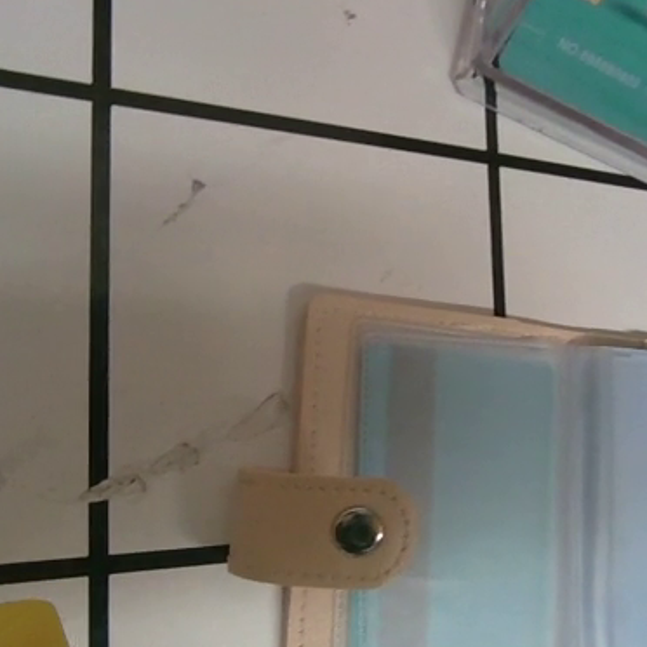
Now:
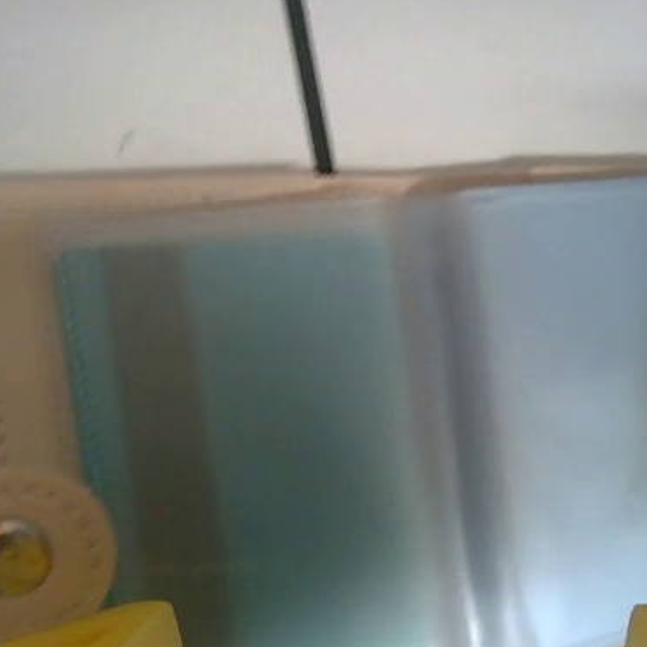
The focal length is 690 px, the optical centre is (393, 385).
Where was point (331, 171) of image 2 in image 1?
[522, 320]
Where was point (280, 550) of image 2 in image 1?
[467, 572]
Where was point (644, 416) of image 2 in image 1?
out of view
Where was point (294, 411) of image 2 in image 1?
[489, 476]
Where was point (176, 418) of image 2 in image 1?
[418, 466]
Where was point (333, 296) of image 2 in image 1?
[521, 402]
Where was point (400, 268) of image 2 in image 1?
[563, 391]
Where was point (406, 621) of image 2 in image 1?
[538, 644]
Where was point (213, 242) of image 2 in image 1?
[453, 354]
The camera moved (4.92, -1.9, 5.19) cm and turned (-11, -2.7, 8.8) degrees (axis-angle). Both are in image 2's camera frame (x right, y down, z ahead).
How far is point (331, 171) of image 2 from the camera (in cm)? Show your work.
Match in image 1: (522, 320)
Lens distortion: small
Without the rotation = (522, 320) rotated by (11, 2.7, -8.8) degrees = (539, 158)
Shift in x = 539 - 331 = 208 px
Pixels from centre = 539 - 393 = 146 px
Depth = (focal length * move right - pixels from centre * move ahead) / shift = (690 * 4.92 - 146 * 5.19) / 208 = (3394.8 - 757.74) / 208 = 2637.06 / 208 = 12.7 cm
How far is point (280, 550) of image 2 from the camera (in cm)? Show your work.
Match in image 1: (467, 572)
Lens distortion: small
Without the rotation = (467, 572) rotated by (11, 2.7, -8.8) degrees = (514, 421)
Shift in x = 514 - 280 = 234 px
Pixels from centre = 514 - 393 = 121 px
Depth = (focal length * move right - pixels from centre * move ahead) / shift = (690 * 4.92 - 121 * 5.19) / 234 = (3394.8 - 627.99) / 234 = 2766.81 / 234 = 11.8 cm
